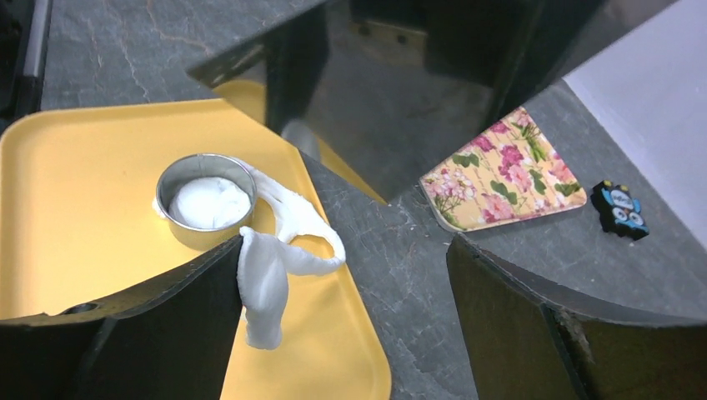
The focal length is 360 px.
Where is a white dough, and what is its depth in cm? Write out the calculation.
Location: (209, 206)
Endpoints: (171, 202), (250, 202)
Size in pixels = 250 - 171 = 79 px
Actual size: about 5.9 cm
Depth = focal length * actual size / size in pixels = 360 * 5.9 / 79 = 26.9 cm
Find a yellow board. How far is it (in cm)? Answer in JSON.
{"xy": [87, 241], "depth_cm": 25.8}
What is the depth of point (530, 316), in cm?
8.0
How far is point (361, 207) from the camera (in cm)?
34.3
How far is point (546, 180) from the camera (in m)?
0.44
